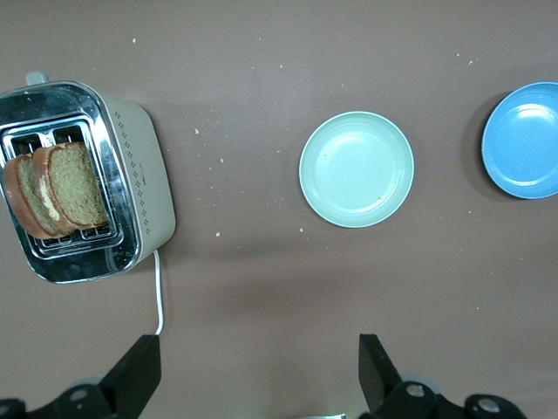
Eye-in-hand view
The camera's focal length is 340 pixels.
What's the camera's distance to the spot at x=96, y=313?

63.3 centimetres.

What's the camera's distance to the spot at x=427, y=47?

56.9 centimetres.

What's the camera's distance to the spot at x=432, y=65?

57.4 centimetres.

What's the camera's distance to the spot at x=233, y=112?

58.0 centimetres.

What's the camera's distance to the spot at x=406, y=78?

57.7 centimetres.

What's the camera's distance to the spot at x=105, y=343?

64.4 centimetres.

